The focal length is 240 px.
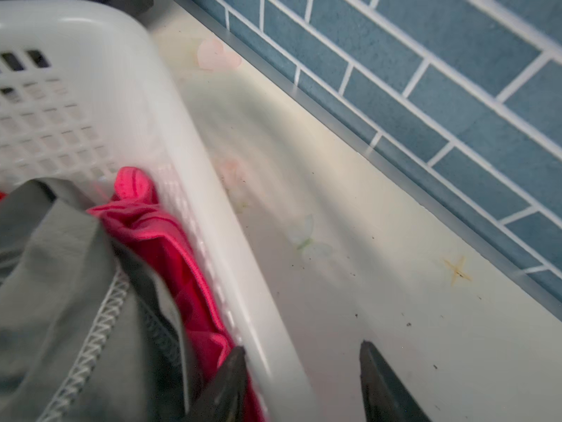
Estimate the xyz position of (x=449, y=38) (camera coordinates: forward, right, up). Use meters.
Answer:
(0.175, 0.129, 0.123)

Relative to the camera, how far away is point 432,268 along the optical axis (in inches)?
8.44

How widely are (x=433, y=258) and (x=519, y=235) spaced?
101 mm

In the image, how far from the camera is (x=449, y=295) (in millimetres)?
205

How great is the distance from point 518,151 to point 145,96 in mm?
272

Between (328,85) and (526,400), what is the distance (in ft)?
1.10

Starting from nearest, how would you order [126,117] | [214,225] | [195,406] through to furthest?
[195,406] < [214,225] < [126,117]

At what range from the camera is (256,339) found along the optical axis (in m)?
0.08

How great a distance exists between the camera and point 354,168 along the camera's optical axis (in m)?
0.25

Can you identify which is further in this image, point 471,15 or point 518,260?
point 518,260

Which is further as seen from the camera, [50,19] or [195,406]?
[50,19]

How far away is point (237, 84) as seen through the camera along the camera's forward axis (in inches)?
10.82

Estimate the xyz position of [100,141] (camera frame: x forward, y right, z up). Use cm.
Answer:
(16.8, -11.8, 4.2)

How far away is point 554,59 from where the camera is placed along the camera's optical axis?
14.4cm

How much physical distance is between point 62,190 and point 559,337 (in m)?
0.43

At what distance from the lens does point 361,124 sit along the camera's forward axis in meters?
0.28

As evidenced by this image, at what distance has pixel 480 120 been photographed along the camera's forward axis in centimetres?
19.2
